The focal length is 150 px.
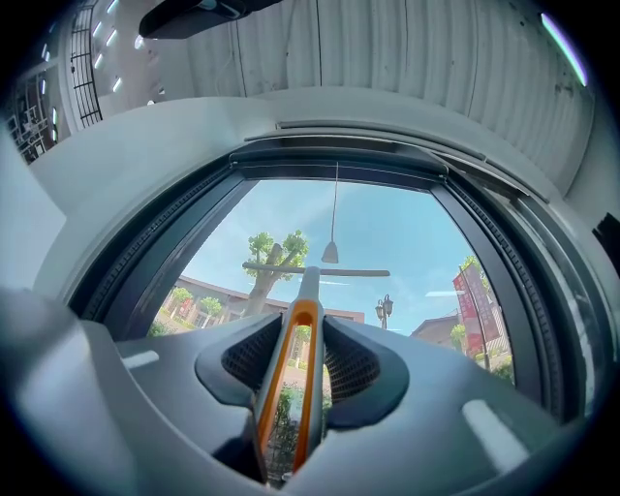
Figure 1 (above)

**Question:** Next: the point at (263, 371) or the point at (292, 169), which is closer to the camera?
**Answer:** the point at (263, 371)

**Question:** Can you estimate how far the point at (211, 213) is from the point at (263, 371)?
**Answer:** about 47.5 cm

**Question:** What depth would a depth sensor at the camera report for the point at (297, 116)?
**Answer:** about 92.1 cm

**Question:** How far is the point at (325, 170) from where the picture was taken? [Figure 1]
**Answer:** about 45.9 cm

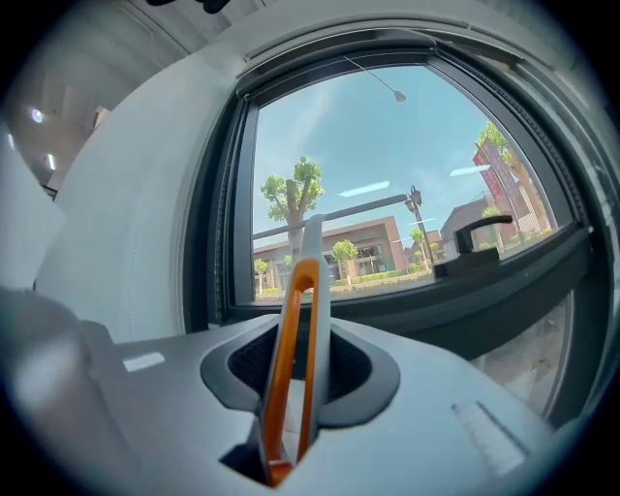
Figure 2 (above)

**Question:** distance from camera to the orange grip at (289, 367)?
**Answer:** about 7.5 cm

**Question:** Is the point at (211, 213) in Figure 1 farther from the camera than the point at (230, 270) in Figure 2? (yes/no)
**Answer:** yes

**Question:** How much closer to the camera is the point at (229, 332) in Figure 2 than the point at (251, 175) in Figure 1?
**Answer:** 46.8 cm

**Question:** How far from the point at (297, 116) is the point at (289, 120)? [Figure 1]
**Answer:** about 7.4 cm

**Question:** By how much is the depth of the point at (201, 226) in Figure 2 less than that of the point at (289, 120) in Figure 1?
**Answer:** 68.2 cm

